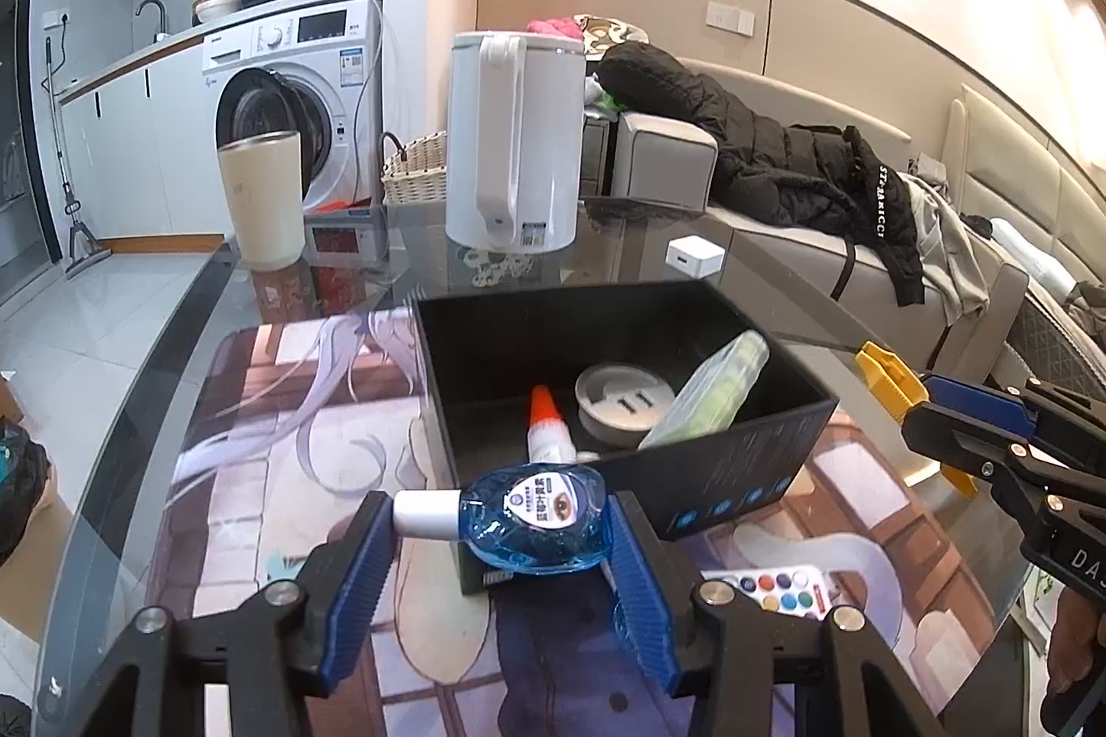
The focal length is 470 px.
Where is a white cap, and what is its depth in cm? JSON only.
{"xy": [425, 514], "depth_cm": 11.4}
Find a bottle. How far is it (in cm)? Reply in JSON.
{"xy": [527, 518], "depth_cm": 11.0}
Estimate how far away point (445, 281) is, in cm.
40.4
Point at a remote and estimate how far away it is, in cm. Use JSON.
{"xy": [795, 591], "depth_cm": 16.9}
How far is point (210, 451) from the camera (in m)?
0.231
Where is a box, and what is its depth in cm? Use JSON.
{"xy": [489, 345], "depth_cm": 24.5}
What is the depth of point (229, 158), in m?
0.337
